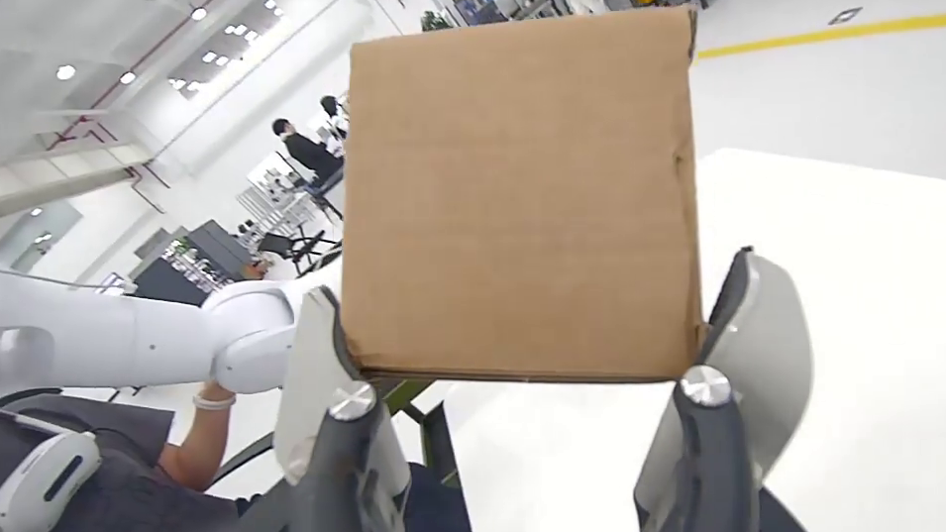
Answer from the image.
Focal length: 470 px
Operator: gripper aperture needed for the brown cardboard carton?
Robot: 7.9cm
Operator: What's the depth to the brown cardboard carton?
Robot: 10.3cm
